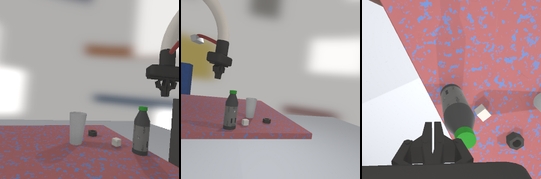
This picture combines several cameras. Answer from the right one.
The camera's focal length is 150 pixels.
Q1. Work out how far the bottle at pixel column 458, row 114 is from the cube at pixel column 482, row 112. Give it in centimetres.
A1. The distance is about 14.3 cm.

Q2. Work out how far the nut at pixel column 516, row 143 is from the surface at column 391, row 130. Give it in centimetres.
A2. The distance is about 126.8 cm.

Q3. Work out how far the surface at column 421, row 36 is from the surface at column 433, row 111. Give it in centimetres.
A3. The distance is about 115.6 cm.

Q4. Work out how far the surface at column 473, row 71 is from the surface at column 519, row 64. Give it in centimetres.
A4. The distance is about 11.1 cm.

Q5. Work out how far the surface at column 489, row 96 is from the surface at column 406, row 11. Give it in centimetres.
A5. The distance is about 27.8 cm.

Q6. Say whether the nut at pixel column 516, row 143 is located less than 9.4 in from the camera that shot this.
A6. no

